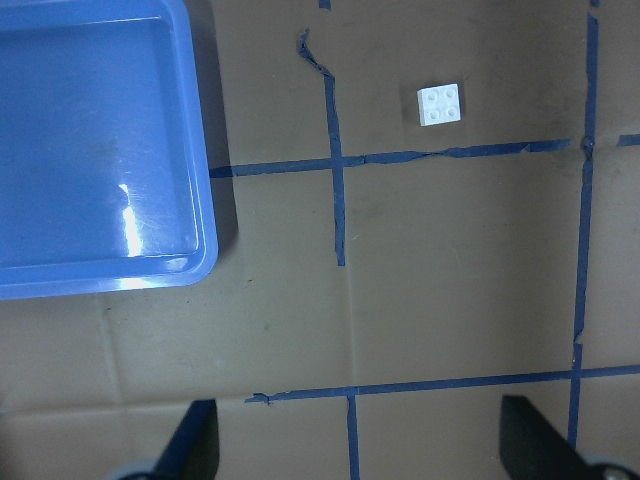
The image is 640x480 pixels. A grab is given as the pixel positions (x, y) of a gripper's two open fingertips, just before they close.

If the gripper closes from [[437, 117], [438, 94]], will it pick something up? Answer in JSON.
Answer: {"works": false, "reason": "too_narrow"}

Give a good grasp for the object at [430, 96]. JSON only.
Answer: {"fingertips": [[406, 110], [466, 100]]}

